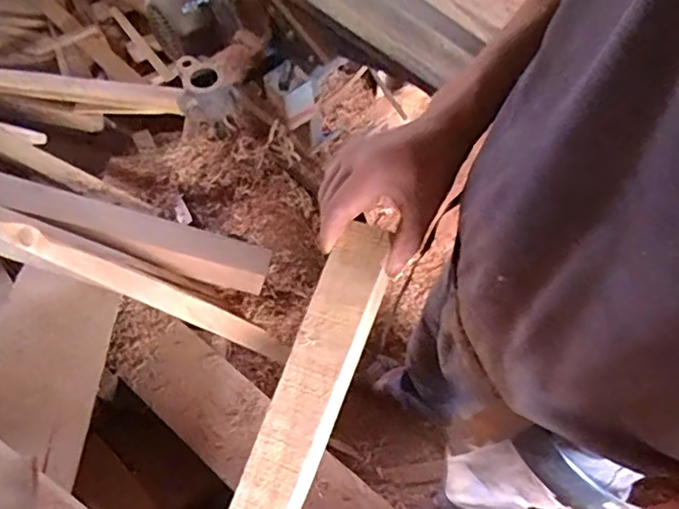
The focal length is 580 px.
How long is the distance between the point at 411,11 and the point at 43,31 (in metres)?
1.614

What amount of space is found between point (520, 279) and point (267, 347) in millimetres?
978

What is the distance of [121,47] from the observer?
79.51 inches

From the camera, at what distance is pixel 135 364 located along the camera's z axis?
1.182 meters

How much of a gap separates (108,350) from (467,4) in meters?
0.915

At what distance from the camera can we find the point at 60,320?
1.069m

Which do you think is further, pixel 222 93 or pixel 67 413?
pixel 222 93

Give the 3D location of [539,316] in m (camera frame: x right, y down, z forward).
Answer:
(0.124, 0.040, 0.362)

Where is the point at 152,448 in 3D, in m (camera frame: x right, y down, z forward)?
(-0.385, 0.397, 1.125)

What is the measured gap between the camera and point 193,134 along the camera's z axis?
1595 millimetres

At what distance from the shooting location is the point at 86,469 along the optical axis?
3.397ft

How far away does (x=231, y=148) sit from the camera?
151.0 cm

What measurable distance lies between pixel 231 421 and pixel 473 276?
80.6cm

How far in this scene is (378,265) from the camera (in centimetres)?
47.5

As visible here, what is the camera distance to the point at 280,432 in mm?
442

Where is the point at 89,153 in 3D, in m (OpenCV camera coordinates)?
(-0.734, -0.287, 1.714)

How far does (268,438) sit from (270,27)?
2.891 ft

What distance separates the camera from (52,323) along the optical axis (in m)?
1.044

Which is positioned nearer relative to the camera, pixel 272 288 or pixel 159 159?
pixel 272 288

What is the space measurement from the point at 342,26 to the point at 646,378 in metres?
0.802

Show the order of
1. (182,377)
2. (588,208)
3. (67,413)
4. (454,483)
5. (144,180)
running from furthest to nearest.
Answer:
(144,180), (182,377), (67,413), (454,483), (588,208)

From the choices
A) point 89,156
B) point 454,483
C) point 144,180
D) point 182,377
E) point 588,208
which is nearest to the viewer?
point 588,208

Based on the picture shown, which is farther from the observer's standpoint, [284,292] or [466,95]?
[284,292]
